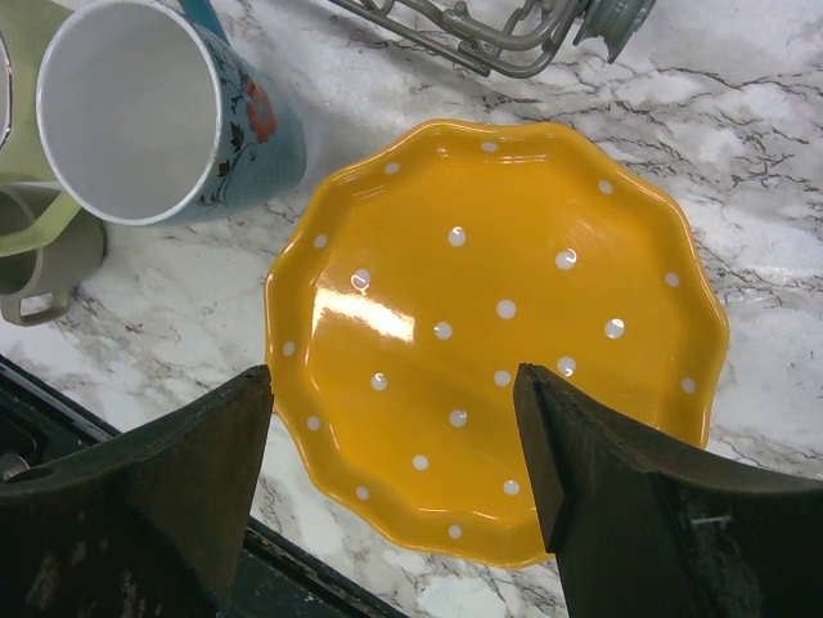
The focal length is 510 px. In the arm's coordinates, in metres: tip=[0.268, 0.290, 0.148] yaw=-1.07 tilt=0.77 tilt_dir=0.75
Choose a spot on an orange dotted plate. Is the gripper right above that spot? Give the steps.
Orange dotted plate: at (476, 251)
Where the gripper would land: (446, 331)
Offset right in the image ~ 0.014 m
Offset up in the image ~ 0.036 m
Image right, in the arm's axes = (cos(yaw), sin(yaw)) = (cos(-1.07), sin(-1.07)) = (0.480, -0.877)
Image up, in the arm's axes = (-sin(yaw), cos(yaw)) = (0.877, 0.480)
Move = offset right * image right + offset up * image up = 0.014 * (0.480, -0.877) + 0.036 * (0.877, 0.480) = (0.038, 0.005) m
New position = tip + move = (0.268, 0.290) + (0.038, 0.005) = (0.306, 0.295) m
Distance to move = sqrt(0.038**2 + 0.005**2) = 0.038 m
Lined up (within 0.02 m)? 0.038 >= 0.02, so no
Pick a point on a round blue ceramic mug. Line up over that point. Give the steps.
Round blue ceramic mug: at (163, 129)
Where the gripper would land: (446, 331)
Offset right in the image ~ -0.131 m
Offset up in the image ~ 0.096 m
Image right, in the arm's axes = (cos(yaw), sin(yaw)) = (cos(-1.07), sin(-1.07)) = (0.480, -0.877)
Image up, in the arm's axes = (-sin(yaw), cos(yaw)) = (0.877, 0.480)
Move = offset right * image right + offset up * image up = -0.131 * (0.480, -0.877) + 0.096 * (0.877, 0.480) = (0.021, 0.161) m
New position = tip + move = (0.268, 0.290) + (0.021, 0.161) = (0.289, 0.451) m
Distance to move = sqrt(0.021**2 + 0.161**2) = 0.162 m
Lined up already (within 0.02 m)? 0.162 >= 0.02, so no
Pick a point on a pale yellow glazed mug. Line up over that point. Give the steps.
Pale yellow glazed mug: at (30, 22)
Where the gripper would land: (446, 331)
Offset right in the image ~ -0.151 m
Offset up in the image ~ 0.127 m
Image right, in the arm's axes = (cos(yaw), sin(yaw)) = (cos(-1.07), sin(-1.07)) = (0.480, -0.877)
Image up, in the arm's axes = (-sin(yaw), cos(yaw)) = (0.877, 0.480)
Move = offset right * image right + offset up * image up = -0.151 * (0.480, -0.877) + 0.127 * (0.877, 0.480) = (0.039, 0.193) m
New position = tip + move = (0.268, 0.290) + (0.039, 0.193) = (0.307, 0.483) m
Distance to move = sqrt(0.039**2 + 0.193**2) = 0.197 m
Lined up already (within 0.02 m)? 0.197 >= 0.02, so no
